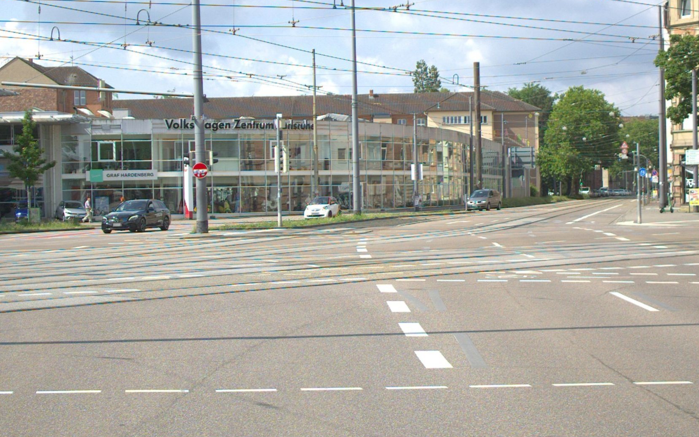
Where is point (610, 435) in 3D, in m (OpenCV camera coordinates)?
(1.71, 1.41, 9.49)

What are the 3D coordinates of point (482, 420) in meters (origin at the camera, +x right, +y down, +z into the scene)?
(0.94, 1.42, 10.24)

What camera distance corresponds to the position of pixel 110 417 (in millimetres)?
10222

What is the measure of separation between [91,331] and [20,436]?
7.18m

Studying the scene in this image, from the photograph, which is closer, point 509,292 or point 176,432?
point 176,432

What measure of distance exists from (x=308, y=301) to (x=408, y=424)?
10.5 m

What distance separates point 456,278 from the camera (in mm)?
24996

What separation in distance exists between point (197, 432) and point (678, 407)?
378 cm

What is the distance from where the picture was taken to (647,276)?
2556cm

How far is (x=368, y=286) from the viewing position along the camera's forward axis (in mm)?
23273

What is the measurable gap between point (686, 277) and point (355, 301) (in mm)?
7653

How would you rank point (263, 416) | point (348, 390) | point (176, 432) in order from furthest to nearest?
point (348, 390), point (263, 416), point (176, 432)

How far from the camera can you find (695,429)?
992 cm

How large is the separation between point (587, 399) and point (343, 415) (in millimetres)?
2068

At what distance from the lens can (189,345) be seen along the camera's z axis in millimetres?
15359

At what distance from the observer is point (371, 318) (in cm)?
1847

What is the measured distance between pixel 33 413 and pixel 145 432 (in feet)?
4.12

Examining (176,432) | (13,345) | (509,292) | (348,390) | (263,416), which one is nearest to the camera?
(176,432)

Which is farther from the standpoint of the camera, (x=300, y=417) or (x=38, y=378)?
(x=38, y=378)

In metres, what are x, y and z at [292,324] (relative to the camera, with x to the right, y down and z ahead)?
(-0.69, 1.27, 17.52)

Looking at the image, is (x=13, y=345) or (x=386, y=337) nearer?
(x=13, y=345)

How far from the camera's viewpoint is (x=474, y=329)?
56.1ft

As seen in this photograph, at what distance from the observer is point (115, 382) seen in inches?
482
